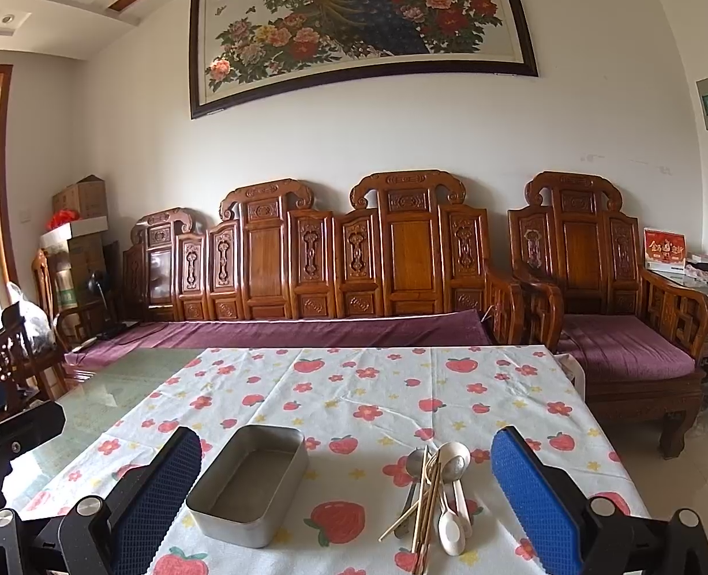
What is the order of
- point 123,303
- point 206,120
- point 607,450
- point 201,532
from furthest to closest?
1. point 123,303
2. point 206,120
3. point 607,450
4. point 201,532

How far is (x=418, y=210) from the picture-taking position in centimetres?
156.2

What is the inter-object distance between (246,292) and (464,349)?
1.19m

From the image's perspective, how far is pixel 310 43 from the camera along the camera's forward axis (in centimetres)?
150.3

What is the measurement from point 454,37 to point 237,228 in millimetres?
1468

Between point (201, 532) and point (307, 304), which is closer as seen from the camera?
point (201, 532)

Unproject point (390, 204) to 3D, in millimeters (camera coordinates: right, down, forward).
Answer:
(165, -380, 1587)

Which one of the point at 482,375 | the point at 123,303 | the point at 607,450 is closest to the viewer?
the point at 607,450

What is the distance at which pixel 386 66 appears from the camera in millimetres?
1467

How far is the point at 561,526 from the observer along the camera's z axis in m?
0.06

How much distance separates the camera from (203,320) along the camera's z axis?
5.882 feet

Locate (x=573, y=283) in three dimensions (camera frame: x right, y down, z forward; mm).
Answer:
(997, -47, 1398)

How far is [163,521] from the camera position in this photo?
7.4 cm

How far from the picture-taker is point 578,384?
0.86m

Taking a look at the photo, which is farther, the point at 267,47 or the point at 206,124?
the point at 206,124

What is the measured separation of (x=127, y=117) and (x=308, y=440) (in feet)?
7.70

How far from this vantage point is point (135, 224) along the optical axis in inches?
75.84

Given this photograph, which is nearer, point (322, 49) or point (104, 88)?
point (322, 49)

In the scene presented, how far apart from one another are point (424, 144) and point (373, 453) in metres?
1.41

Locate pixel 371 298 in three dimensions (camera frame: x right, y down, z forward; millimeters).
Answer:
(81, 49, 1607)

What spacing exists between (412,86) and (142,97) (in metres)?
1.66

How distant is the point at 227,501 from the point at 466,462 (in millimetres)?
366

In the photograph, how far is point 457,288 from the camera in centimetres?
152.4
